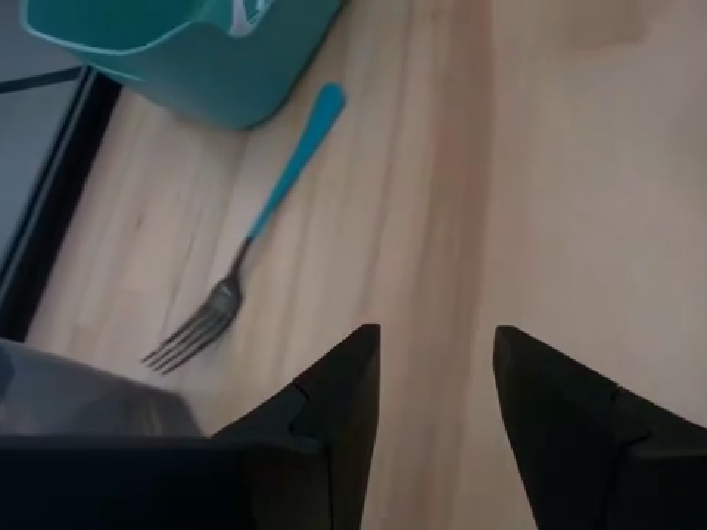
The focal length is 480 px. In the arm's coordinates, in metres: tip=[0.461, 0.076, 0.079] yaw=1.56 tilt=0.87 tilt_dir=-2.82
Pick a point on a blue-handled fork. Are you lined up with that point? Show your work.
Blue-handled fork: at (245, 252)
Going straight down, the gripper lands at: (509, 410)
Offset right in the picture: about -0.122 m
Offset up in the picture: about 0.084 m
Picture right, in the arm's axes = (cos(yaw), sin(yaw)) = (cos(1.56), sin(1.56)) = (0.011, 1.000)
Picture up, in the arm's axes = (-sin(yaw), cos(yaw)) = (-1.000, 0.011)
Move = offset right * picture right + offset up * picture up = -0.122 * (0.011, 1.000) + 0.084 * (-1.000, 0.011) = (-0.085, -0.121) m
Target = tip + move = (0.461, 0.076) + (-0.085, -0.121) = (0.376, -0.045) m
Length of the move = sqrt((-0.085)^2 + (-0.121)^2) = 0.148 m
Lined up (within 0.02 m)? 0.148 >= 0.02, so no
